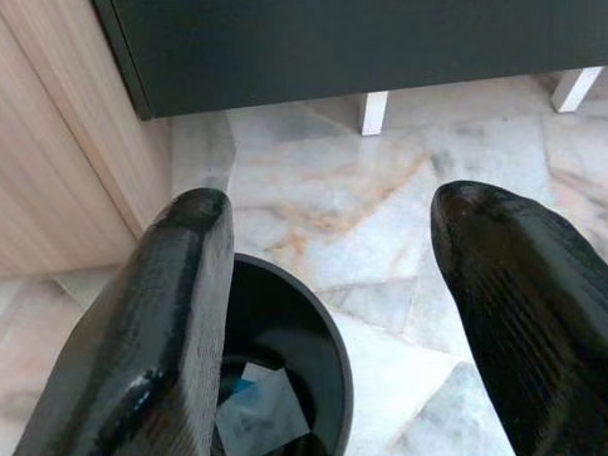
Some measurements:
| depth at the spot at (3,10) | 366 mm |
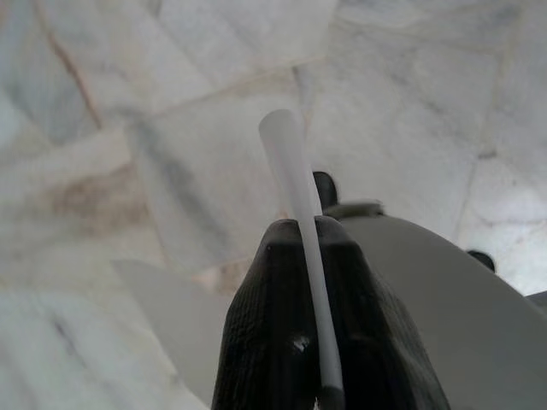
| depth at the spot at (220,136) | 651 mm |
